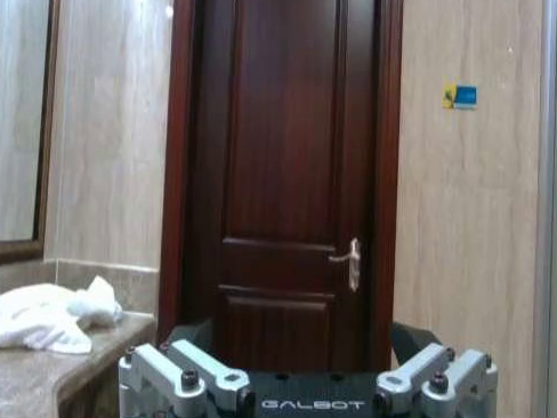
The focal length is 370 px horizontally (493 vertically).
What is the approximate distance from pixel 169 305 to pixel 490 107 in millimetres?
1253

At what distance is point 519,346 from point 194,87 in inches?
53.33

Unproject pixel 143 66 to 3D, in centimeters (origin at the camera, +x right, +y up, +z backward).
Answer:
(-49.4, 38.9, -135.9)

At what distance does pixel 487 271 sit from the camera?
1.298m

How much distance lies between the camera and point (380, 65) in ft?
4.406

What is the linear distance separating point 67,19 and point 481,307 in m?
1.676

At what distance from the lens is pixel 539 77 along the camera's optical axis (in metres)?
1.318

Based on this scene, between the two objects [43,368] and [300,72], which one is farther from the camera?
[300,72]

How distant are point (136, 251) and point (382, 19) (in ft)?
3.563

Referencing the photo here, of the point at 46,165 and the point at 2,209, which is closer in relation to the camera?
the point at 46,165

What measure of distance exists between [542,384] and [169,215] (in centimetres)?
134.7

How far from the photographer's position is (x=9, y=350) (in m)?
0.897

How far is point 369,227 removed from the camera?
1.373 metres

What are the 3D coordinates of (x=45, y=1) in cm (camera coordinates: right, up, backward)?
(-77.8, 51.8, -124.0)

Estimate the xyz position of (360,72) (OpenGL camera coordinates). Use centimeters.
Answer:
(31.4, 39.5, -143.1)

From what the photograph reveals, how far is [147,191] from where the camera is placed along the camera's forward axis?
134.0cm

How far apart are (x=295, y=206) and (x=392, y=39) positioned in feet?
1.872

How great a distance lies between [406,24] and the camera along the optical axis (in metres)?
1.339

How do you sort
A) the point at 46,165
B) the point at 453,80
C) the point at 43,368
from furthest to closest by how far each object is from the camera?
1. the point at 453,80
2. the point at 46,165
3. the point at 43,368

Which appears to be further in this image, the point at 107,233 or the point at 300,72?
the point at 300,72

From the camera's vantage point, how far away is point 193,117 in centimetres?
138.9

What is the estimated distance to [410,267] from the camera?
1.306 metres

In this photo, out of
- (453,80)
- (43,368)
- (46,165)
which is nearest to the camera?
(43,368)
